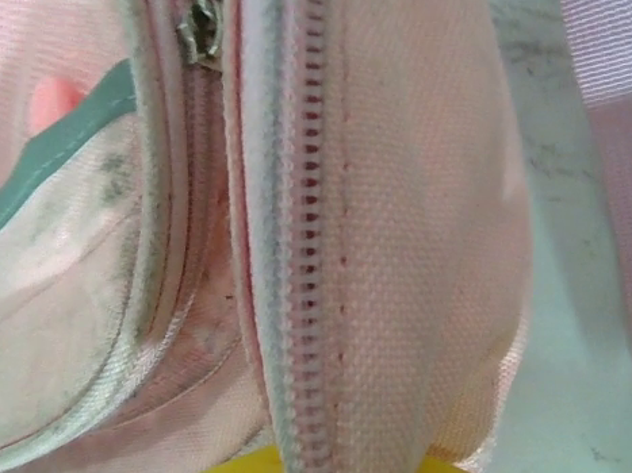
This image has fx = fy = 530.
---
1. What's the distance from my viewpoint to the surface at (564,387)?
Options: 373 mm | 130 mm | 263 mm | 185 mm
130 mm
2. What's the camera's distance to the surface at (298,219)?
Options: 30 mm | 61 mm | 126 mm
61 mm
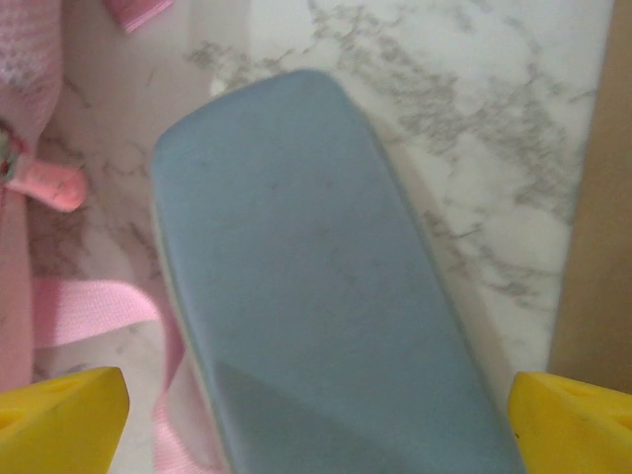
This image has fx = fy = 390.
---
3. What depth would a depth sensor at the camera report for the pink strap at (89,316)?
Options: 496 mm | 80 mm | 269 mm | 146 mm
146 mm
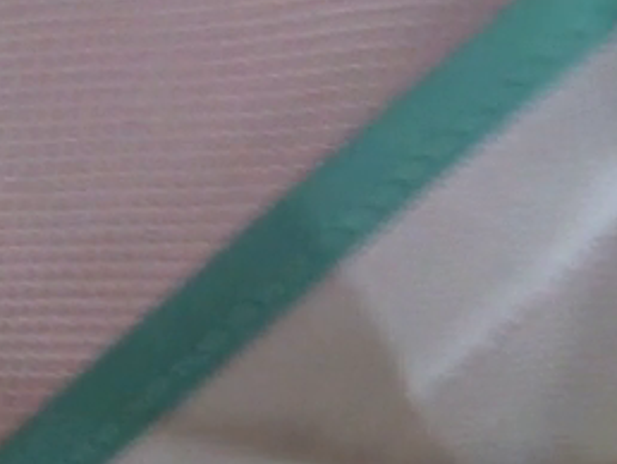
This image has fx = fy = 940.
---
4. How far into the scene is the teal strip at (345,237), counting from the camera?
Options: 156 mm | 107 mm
107 mm
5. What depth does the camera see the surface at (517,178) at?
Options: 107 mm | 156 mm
107 mm
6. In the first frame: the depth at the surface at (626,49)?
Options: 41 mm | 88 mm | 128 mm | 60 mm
128 mm
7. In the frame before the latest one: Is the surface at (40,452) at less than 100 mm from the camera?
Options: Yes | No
Yes
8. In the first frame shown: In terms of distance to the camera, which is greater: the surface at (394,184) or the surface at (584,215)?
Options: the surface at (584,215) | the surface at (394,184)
the surface at (584,215)
